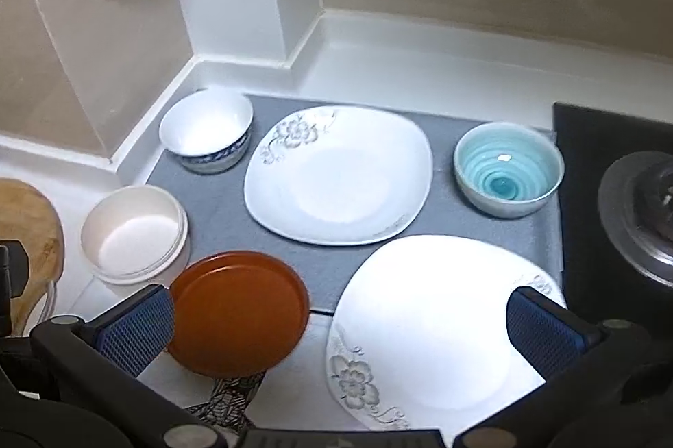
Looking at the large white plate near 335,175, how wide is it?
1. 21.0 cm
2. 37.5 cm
1

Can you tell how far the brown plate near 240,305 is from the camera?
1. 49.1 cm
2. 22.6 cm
1

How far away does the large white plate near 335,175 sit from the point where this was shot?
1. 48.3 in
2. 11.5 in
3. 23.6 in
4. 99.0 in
3

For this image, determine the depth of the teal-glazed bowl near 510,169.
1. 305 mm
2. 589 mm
2

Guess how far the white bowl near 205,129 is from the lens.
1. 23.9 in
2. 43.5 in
1

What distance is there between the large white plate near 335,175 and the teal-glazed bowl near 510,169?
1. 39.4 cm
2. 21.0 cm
2

